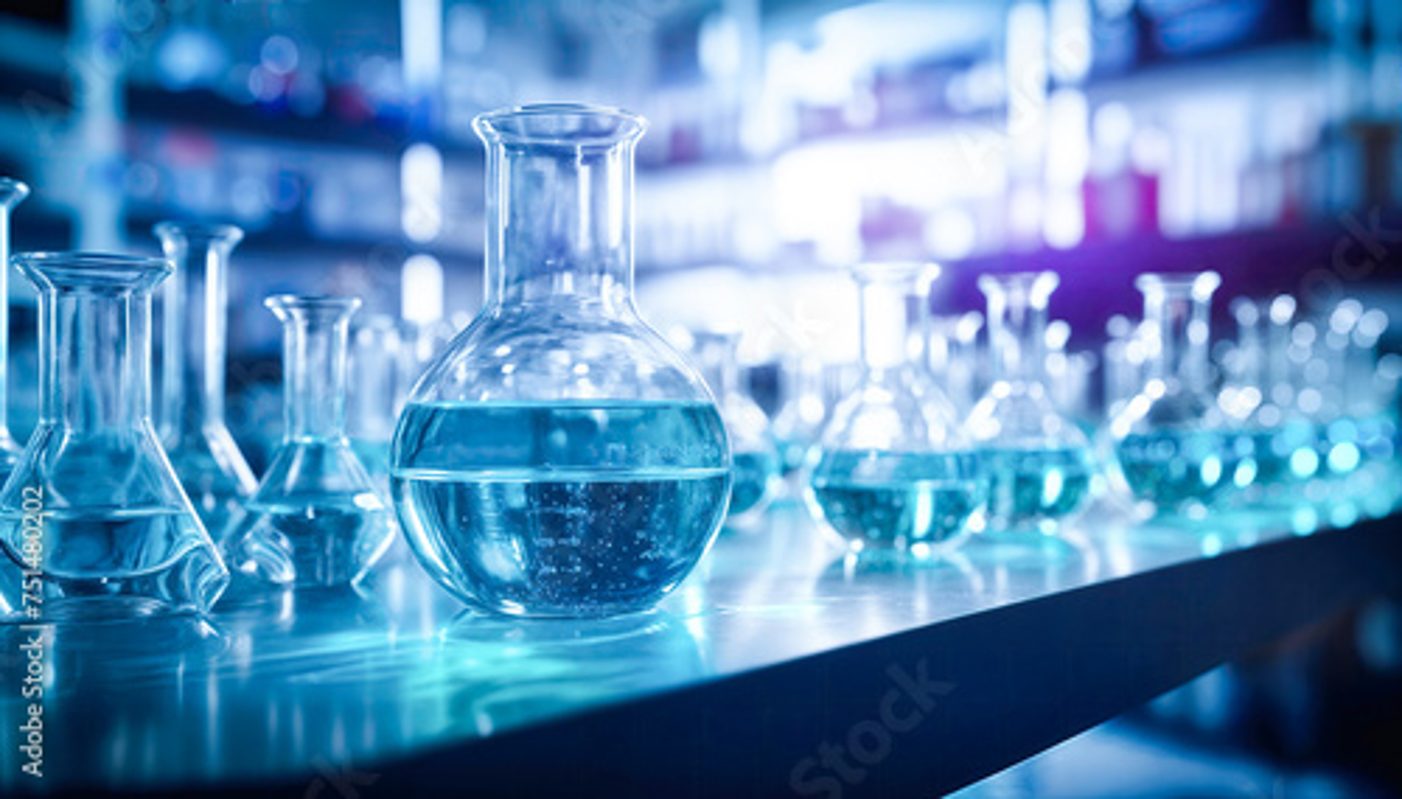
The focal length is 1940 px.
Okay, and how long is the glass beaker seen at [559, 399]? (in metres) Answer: About 0.154 metres, I think.
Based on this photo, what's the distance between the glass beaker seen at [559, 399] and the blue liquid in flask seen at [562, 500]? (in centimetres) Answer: Around 3.6 centimetres, point to point.
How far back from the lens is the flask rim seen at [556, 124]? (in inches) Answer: It's about 24.3 inches away.
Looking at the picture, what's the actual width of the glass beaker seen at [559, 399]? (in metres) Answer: Around 0.091 metres across.
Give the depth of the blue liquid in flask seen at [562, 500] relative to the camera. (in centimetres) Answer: About 56.7 centimetres.
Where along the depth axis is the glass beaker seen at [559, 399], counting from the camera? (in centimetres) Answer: Somewhere near 58.8 centimetres.
